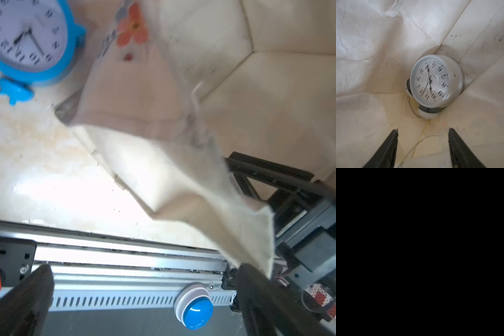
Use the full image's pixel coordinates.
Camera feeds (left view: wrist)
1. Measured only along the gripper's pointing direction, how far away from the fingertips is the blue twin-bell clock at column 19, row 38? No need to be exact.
Roughly 8 inches.
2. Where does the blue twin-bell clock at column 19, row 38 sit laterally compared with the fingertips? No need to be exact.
6 inches left.
